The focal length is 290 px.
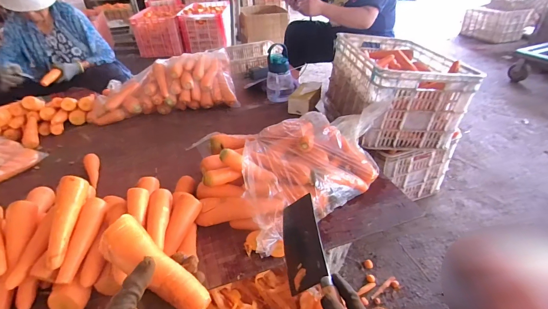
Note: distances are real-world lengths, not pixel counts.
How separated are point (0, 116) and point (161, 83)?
554mm

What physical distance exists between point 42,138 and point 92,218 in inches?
27.88

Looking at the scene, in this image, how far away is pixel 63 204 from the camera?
57.8cm

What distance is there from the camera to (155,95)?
1125 millimetres

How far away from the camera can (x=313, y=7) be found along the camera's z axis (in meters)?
1.425

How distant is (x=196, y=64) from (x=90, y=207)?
2.362 feet

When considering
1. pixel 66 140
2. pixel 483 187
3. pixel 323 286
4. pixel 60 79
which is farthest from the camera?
pixel 60 79

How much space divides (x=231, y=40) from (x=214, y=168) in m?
1.638

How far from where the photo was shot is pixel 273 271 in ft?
2.269

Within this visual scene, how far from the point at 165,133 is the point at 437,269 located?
3.390 feet

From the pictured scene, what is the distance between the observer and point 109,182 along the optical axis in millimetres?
861

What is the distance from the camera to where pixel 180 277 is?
0.352m

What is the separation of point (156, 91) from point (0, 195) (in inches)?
22.27

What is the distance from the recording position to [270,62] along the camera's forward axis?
3.799ft

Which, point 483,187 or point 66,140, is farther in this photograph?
point 483,187

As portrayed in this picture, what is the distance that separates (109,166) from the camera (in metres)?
0.921

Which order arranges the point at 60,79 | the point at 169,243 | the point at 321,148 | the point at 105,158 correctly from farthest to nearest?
the point at 60,79 → the point at 105,158 → the point at 321,148 → the point at 169,243

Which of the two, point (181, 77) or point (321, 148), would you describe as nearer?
point (321, 148)

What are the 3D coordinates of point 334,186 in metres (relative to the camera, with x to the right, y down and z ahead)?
(0.149, 0.078, 0.722)

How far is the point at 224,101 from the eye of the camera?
1.195m

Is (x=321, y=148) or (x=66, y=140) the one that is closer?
(x=321, y=148)

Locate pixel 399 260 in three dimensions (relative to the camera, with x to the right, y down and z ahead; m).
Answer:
(0.428, 0.361, 0.996)

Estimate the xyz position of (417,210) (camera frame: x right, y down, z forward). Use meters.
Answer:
(0.364, 0.142, 0.741)
